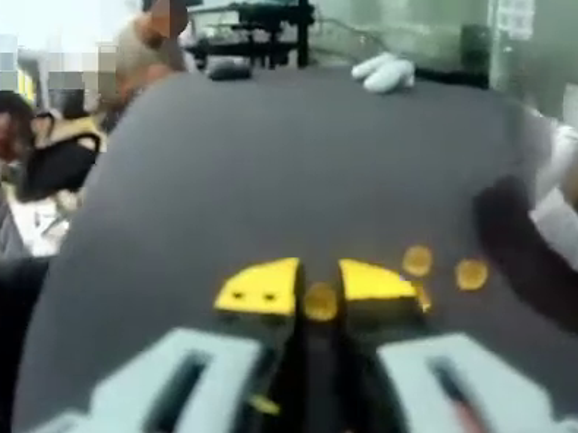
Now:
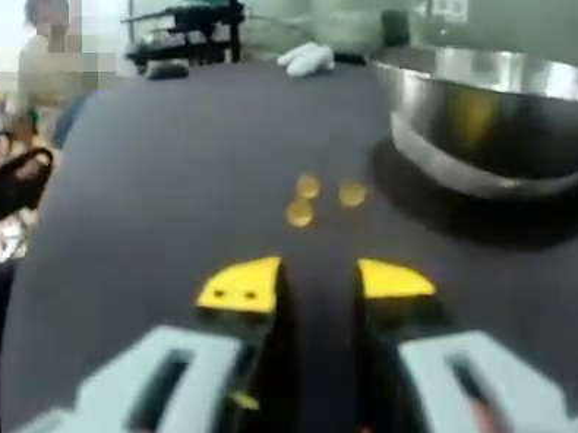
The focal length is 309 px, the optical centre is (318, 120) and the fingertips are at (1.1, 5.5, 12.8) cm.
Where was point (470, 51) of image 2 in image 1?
out of view
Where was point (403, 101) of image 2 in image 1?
[552, 158]
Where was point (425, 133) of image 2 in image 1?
[573, 200]
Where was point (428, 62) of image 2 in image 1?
[559, 105]
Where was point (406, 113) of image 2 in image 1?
[556, 173]
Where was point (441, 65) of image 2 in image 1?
[574, 112]
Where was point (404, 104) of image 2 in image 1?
[554, 162]
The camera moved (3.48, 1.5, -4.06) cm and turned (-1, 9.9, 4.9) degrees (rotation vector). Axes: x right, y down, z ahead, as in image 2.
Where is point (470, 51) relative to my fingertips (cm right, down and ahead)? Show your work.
Same point in image 1: out of view, so can't triangulate
Estimated depth ≈ 27.0 cm
Right of the camera ≈ 14.8 cm
Down from the camera ≈ -6.7 cm
From the fingertips = (right, down, depth) - fingertips = (14.8, -6.7, 27.0) - (1.1, 5.5, 12.8) = (13.7, -12.2, 14.2) cm
Between the fingers? no
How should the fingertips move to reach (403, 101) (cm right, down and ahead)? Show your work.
Same point in image 1: (552, 158)
Lens distortion: too large to triangulate
Estimated depth ≈ 15.9 cm
Right of the camera = (x - centre x) * depth / focal length = (403 - 318) * 15.9 / 309 = 4.4 cm
Down from the camera = (y - centre y) * depth / focal length = (101 - 120) * 15.9 / 309 = -1.0 cm
From the fingertips = (right, down, depth) - fingertips = (4.4, -1.0, 15.9) - (1.1, 5.5, 12.8) = (3.3, -6.5, 3.1) cm
Between the fingers? no
